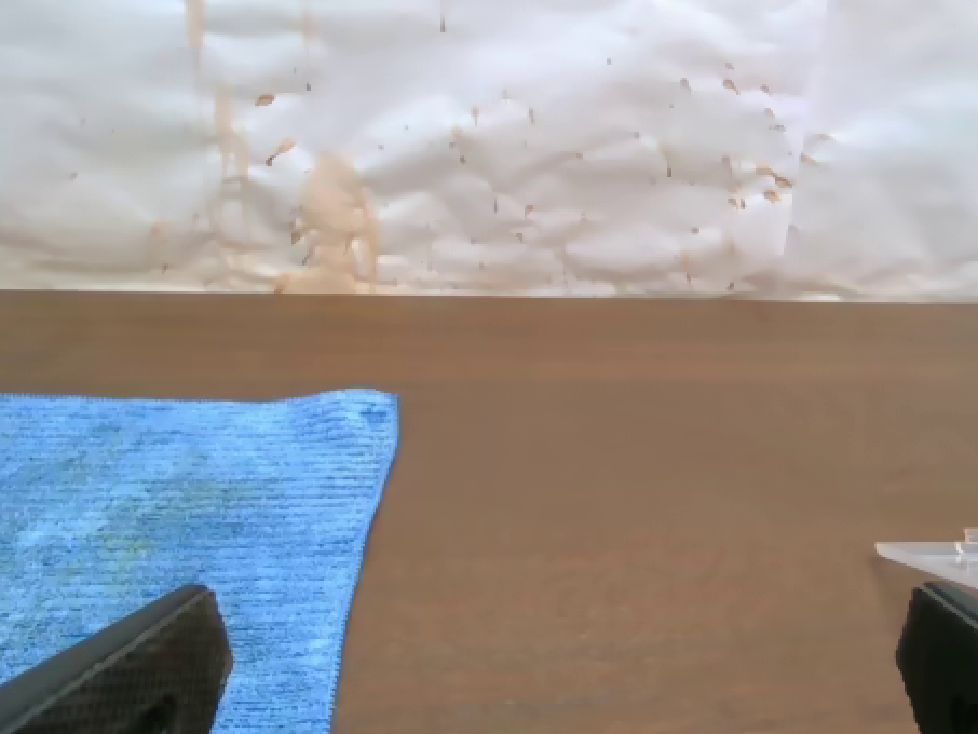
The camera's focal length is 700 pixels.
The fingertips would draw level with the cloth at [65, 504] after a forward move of 19.9 centimetres.
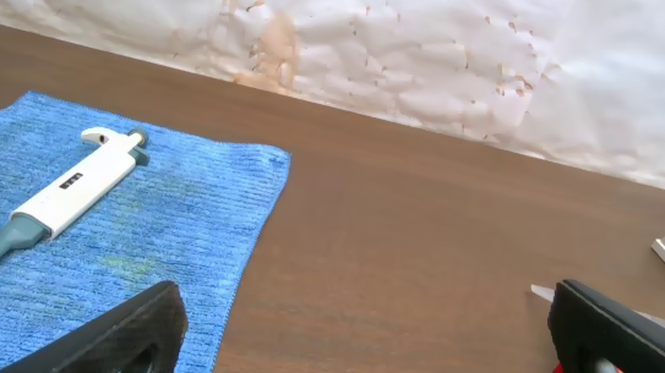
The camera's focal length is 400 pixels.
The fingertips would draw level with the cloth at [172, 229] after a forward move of 17.9 centimetres.
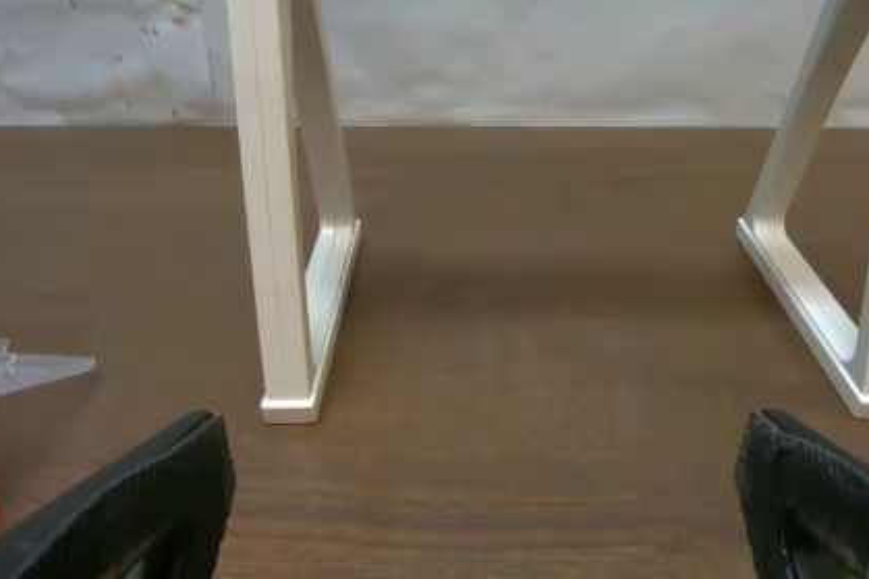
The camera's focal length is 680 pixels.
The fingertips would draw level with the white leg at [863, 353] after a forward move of 18.3 centimetres.
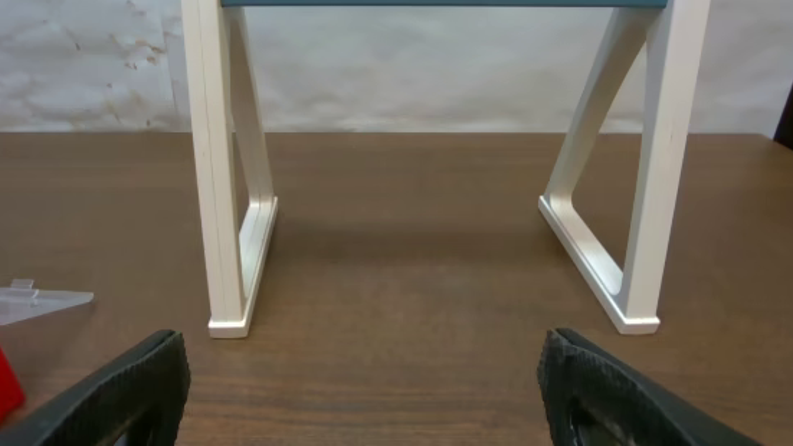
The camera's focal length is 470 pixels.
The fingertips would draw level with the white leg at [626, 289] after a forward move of 18.3 centimetres.
